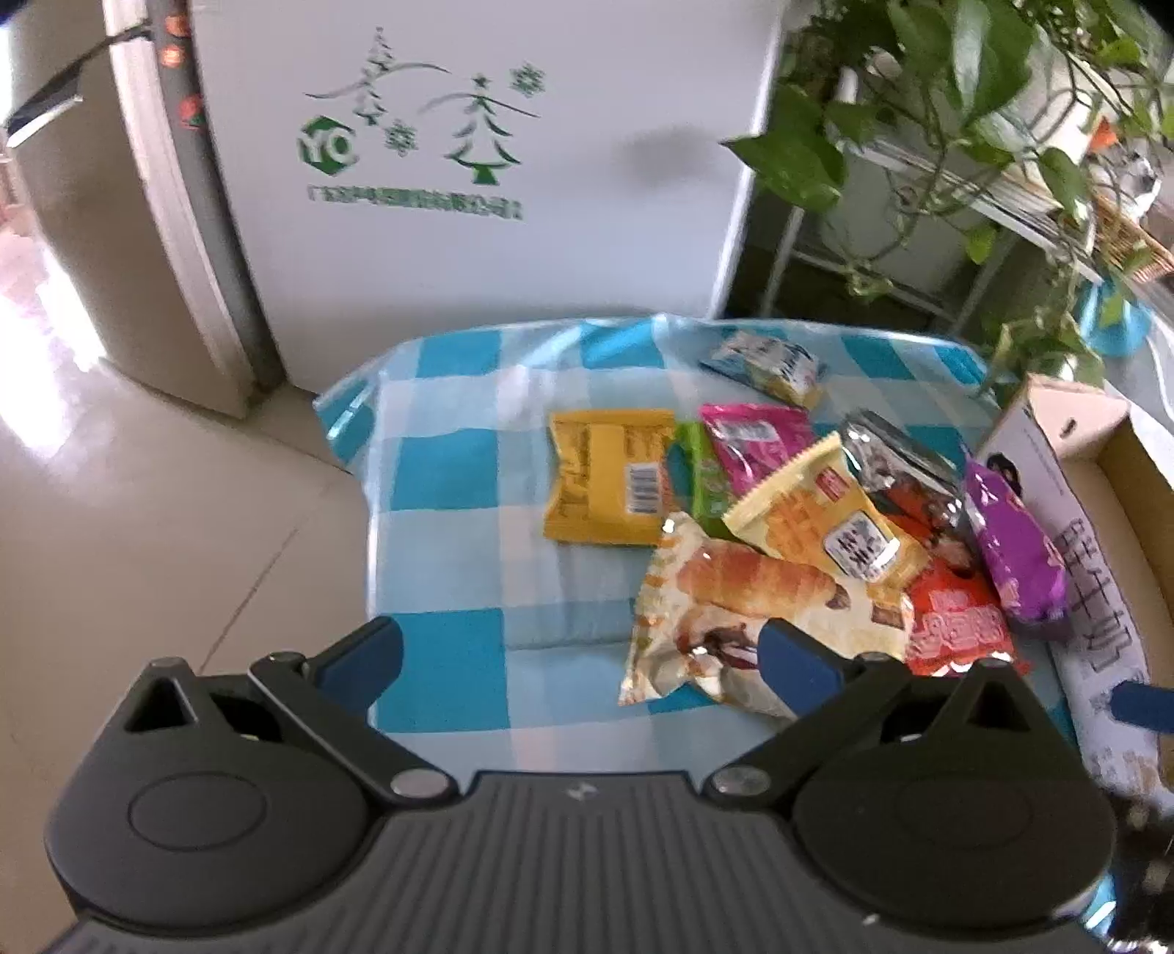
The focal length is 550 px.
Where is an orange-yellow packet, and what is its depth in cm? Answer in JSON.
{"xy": [609, 485], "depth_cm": 26.4}
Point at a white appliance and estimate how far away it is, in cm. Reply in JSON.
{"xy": [434, 166], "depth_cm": 35.8}
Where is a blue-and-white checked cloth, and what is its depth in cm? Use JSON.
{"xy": [515, 624], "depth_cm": 23.2}
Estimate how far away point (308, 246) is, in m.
0.464
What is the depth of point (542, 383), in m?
0.335
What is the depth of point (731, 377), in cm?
35.4
